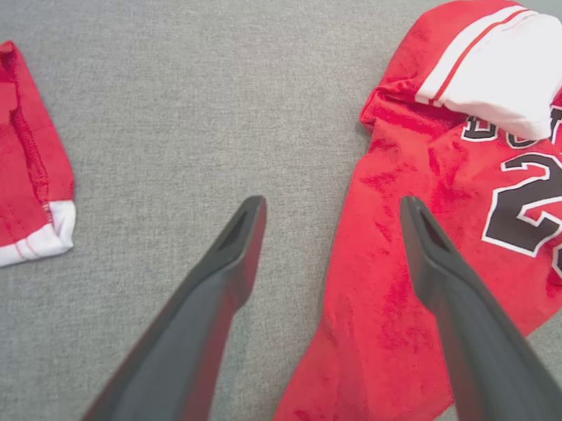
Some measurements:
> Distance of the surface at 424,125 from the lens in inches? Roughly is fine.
8 inches
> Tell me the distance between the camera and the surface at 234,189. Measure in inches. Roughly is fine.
8 inches
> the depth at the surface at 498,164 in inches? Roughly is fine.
8 inches
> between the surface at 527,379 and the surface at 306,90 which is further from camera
the surface at 306,90
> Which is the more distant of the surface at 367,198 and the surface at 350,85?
the surface at 350,85
